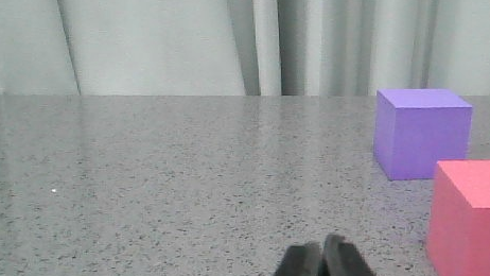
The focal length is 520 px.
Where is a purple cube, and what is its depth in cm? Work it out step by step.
Pixel: (421, 122)
Endpoints: (374, 134), (469, 134)
Size in the image = 469 − 374 = 95 px
Physical size ≈ 7.9 cm
Distance = focal length × physical size ÷ size in the image = 520 × 7.9 ÷ 95 = 43.2 cm
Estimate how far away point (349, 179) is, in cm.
41.0
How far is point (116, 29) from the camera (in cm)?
61.6
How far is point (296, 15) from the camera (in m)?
0.65
